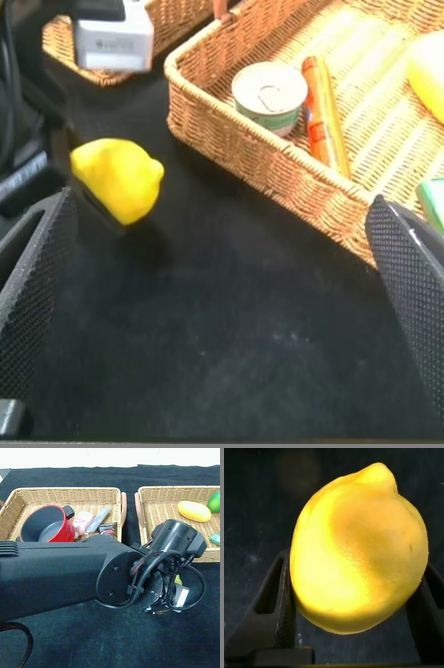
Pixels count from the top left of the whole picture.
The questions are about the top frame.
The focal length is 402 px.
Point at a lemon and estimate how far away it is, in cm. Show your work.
Location: (117, 179)
Endpoints: (89, 142), (153, 207)
Span in pixels = sqrt((153 - 89)**2 + (207 - 142)**2) = 91 px
Physical span ~ 6.5 cm
Depth = focal length * physical span / span in pixels = 402 * 6.5 / 91 = 28.7 cm
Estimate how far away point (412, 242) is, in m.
0.103
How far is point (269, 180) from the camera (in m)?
0.336
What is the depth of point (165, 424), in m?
0.262
